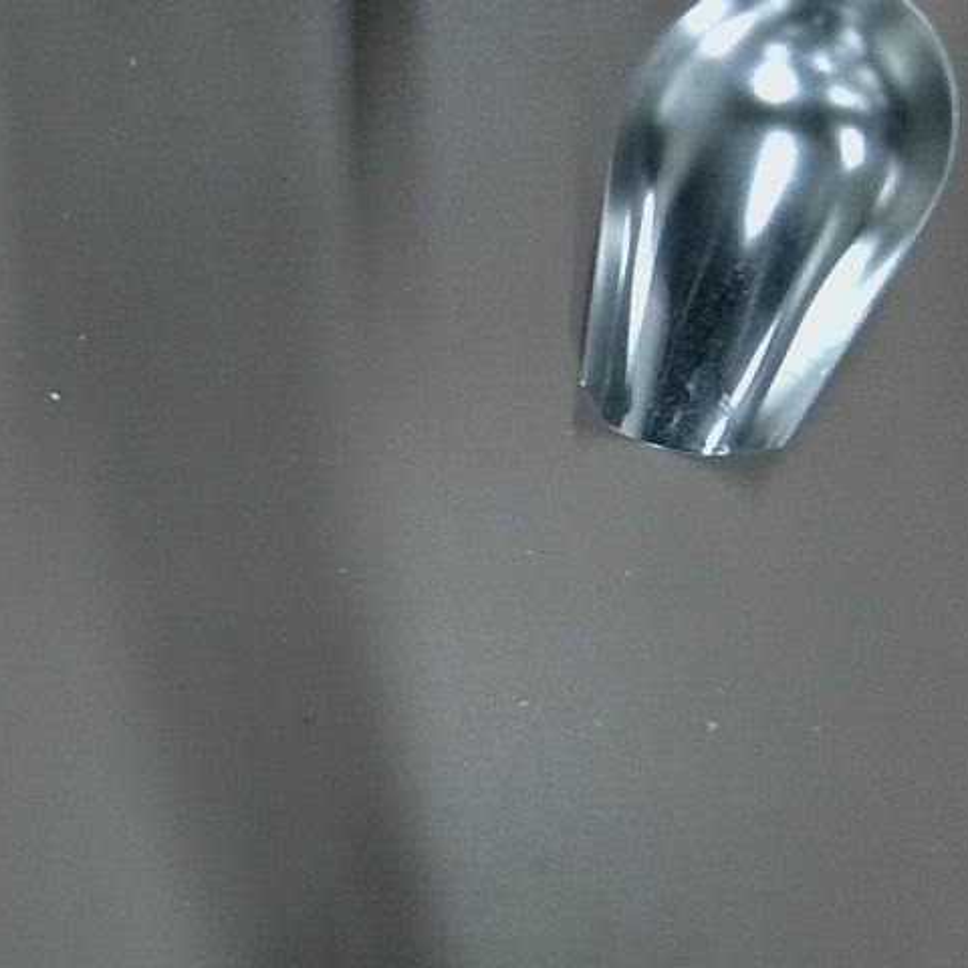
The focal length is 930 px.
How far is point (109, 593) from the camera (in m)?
0.339
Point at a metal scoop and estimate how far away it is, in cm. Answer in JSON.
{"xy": [787, 146], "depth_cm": 28.2}
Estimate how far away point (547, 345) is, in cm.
32.1
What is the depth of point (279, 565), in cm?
33.5
